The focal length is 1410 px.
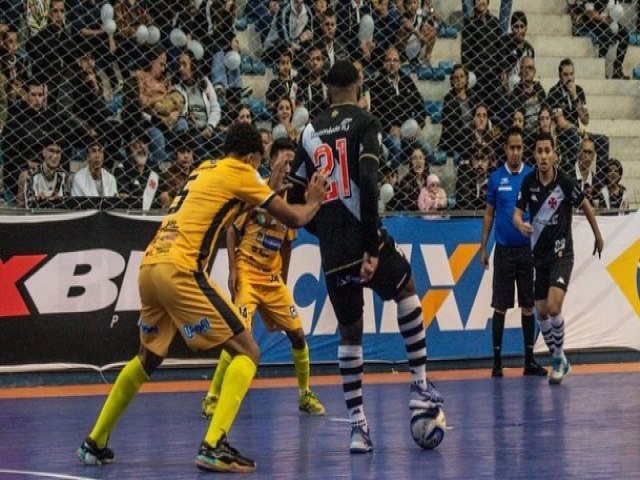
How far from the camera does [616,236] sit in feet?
54.4

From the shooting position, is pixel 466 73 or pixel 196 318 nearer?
pixel 196 318

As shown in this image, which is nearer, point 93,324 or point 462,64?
point 93,324

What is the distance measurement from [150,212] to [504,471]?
740 cm

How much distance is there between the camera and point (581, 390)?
13.4m

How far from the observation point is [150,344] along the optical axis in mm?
8945

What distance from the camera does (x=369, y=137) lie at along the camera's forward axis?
8.99 m

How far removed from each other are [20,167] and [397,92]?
5.16 m

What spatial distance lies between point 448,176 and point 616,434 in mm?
7831

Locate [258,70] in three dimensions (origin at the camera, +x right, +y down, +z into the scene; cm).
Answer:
(-77, -213, 1773)

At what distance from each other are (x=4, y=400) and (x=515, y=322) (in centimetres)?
609

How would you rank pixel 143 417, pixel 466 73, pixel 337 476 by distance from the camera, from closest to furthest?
pixel 337 476, pixel 143 417, pixel 466 73

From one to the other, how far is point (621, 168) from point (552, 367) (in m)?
4.38

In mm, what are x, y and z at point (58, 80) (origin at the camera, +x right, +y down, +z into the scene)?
(-2842, -1733, 15344)

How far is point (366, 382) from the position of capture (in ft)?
47.9

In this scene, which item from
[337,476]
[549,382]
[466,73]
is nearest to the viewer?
[337,476]

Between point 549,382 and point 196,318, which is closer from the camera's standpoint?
point 196,318

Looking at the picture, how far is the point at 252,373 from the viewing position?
8680 mm

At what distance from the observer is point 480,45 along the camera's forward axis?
61.7ft

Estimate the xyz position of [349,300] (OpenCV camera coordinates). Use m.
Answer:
(0.19, 0.40, 9.23)

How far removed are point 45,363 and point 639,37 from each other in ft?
37.4

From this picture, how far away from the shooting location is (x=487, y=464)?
8.53 meters

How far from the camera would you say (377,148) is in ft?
29.5
